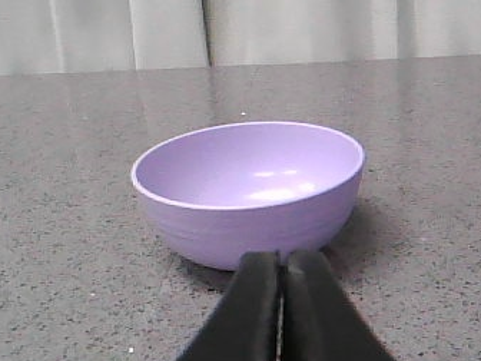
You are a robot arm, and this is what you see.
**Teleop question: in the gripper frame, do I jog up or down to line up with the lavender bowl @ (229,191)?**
down

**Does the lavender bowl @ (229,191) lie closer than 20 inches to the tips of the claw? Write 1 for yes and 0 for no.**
1

